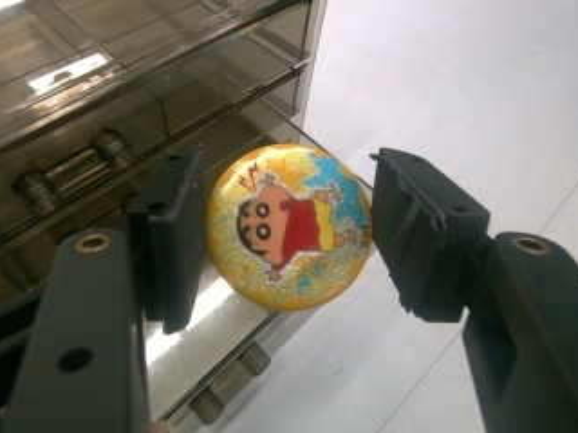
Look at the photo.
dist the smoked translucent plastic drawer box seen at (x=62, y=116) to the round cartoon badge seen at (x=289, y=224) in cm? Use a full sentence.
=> Taking depth into account, the smoked translucent plastic drawer box seen at (x=62, y=116) and the round cartoon badge seen at (x=289, y=224) are 6.9 cm apart.
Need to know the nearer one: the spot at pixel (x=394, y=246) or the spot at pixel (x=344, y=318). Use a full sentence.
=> Measured from the camera, the closer of the spot at pixel (x=394, y=246) and the spot at pixel (x=344, y=318) is the spot at pixel (x=394, y=246).
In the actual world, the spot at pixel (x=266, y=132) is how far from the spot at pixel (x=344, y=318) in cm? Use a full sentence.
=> The vector from the spot at pixel (x=266, y=132) to the spot at pixel (x=344, y=318) has a length of 9.7 cm.
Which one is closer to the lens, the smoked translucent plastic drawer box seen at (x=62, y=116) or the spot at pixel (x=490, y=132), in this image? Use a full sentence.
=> Out of the smoked translucent plastic drawer box seen at (x=62, y=116) and the spot at pixel (x=490, y=132), closest to the camera is the smoked translucent plastic drawer box seen at (x=62, y=116).
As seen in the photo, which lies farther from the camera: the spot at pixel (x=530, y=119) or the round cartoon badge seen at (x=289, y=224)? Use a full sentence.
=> Out of the spot at pixel (x=530, y=119) and the round cartoon badge seen at (x=289, y=224), the one further from the camera is the spot at pixel (x=530, y=119).
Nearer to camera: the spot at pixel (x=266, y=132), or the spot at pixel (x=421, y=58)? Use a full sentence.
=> Of the spot at pixel (x=266, y=132) and the spot at pixel (x=421, y=58), the shallower in depth is the spot at pixel (x=266, y=132).
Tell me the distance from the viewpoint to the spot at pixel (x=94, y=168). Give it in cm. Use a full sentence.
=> The estimated depth of the spot at pixel (x=94, y=168) from the camera is 11.4 cm.
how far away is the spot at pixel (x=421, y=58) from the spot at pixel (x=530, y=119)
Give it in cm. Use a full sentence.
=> The distance separating the spot at pixel (x=530, y=119) and the spot at pixel (x=421, y=58) is roughly 8.9 cm.
